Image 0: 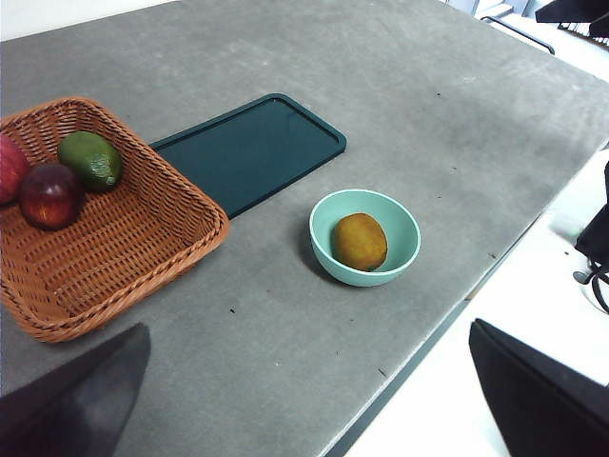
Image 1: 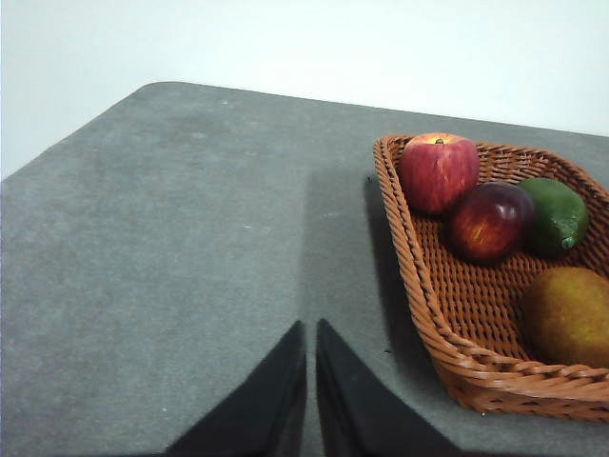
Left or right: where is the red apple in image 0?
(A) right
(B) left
B
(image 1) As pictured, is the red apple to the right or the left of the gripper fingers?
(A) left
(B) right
B
